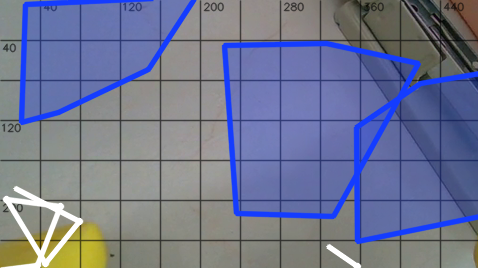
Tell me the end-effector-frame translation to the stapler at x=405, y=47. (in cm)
Right: 4.8 cm; up: 2.6 cm; forward: 7.9 cm.
